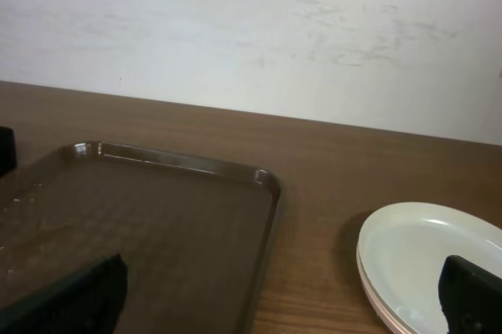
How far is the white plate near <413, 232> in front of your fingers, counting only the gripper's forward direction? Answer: about 22.0 centimeters
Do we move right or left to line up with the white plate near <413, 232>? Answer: right
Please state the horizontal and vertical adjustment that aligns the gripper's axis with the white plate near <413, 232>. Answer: 14.4 centimeters to the right, 16.0 centimeters down
